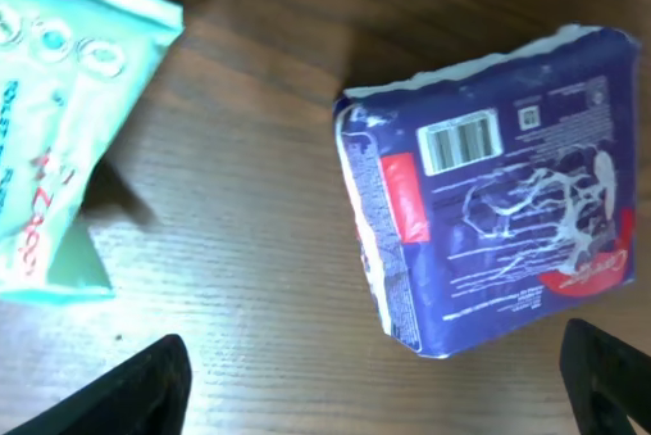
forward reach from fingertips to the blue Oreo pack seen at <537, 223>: 9.0 centimeters
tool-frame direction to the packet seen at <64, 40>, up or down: up
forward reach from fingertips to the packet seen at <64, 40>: 6.7 centimeters
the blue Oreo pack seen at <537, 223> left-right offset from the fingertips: right 7.5 centimeters
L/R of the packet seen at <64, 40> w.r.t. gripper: left
